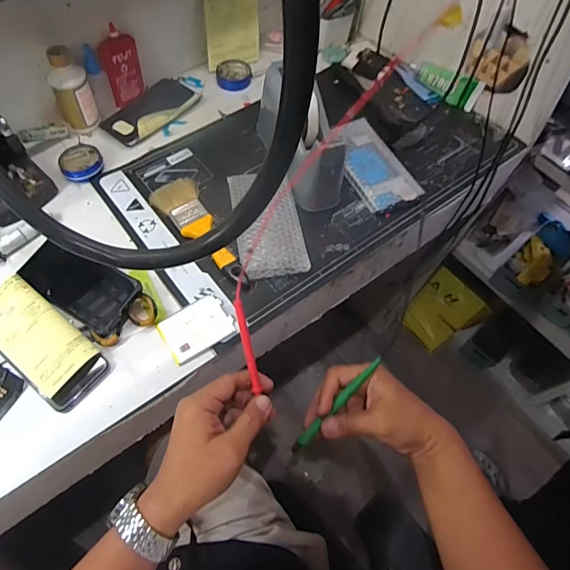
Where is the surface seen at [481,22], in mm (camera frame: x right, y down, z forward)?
(286, -389, 656)

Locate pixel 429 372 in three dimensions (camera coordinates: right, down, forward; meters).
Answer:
(0.443, 0.277, 1.340)

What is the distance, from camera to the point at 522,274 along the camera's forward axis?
1094 millimetres

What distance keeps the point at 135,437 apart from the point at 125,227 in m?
0.284

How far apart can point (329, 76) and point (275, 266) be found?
1.364 ft

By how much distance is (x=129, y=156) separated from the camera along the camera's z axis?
2.021ft

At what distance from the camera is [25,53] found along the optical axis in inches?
21.15

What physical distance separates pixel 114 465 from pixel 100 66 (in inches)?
25.54

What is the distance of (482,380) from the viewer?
1328mm

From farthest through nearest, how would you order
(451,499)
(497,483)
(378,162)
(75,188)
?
(497,483), (378,162), (75,188), (451,499)

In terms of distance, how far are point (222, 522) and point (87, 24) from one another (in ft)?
2.367

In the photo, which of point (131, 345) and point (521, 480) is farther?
point (521, 480)

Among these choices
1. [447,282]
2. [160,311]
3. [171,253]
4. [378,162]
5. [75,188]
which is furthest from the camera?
[447,282]

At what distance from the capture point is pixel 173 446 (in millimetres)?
351

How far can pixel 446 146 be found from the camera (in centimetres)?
68.9

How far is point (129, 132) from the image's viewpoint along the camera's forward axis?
0.624 meters

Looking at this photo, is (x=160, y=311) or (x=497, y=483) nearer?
(x=160, y=311)

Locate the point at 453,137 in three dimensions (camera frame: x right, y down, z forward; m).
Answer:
(0.264, -0.236, 0.698)

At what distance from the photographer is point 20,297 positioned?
1.489ft

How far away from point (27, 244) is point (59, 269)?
0.614 feet

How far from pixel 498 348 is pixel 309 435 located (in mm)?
1057

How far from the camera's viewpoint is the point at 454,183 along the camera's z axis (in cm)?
64.8
